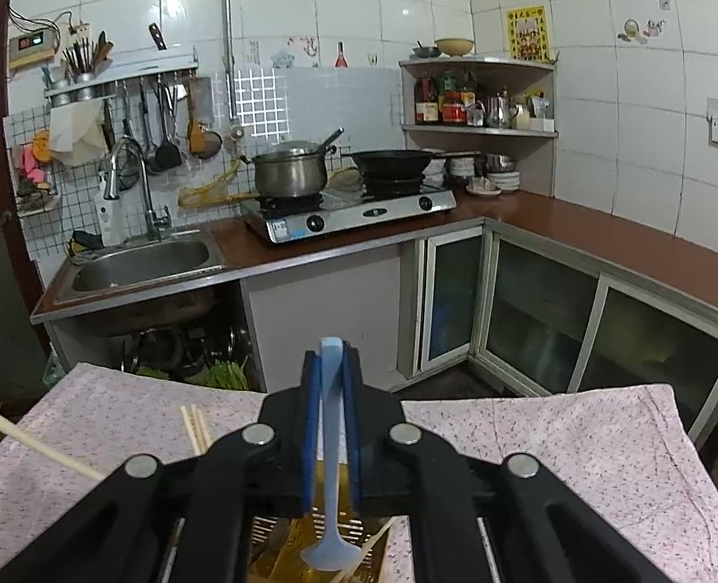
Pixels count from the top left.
> How far into the scene is the black wok located at column 393, row 161, counting from the camera? Tell me briefly.
51.7in, roughly.
> Looking at this photo, what's the depth of the steel sink located at column 142, row 260? Tell me briefly.
Estimated at 43.1in.
> Camera-to-lidded steel pot located at column 294, row 170 range? Tell me briefly.
It's 45.0in away.
> So is the wall rack located at column 123, row 80 further from the camera than 20in, would you say?
Yes
> Who's farther from the camera here, the corner shelf located at column 480, row 96 or the red-brown counter located at column 607, row 232? Tell me briefly.
The corner shelf is farther.
> Range to the curved faucet located at column 147, row 192? Tell me briefly.
Estimated at 45.6in.
> does the point at column 435, row 109 sit further than 50in away from the lens
Yes
